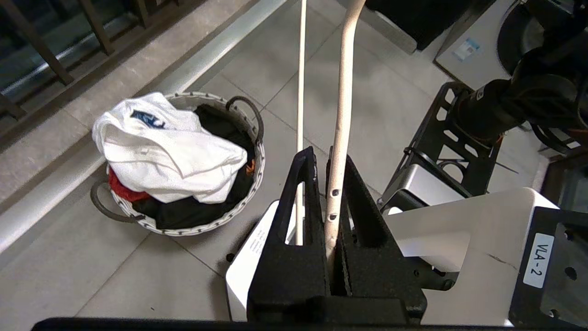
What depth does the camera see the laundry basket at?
77.6 centimetres
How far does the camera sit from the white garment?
62.3 centimetres
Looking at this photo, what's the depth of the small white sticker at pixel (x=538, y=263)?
20.2 centimetres
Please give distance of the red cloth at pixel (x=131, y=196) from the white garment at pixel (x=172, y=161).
14.6 centimetres
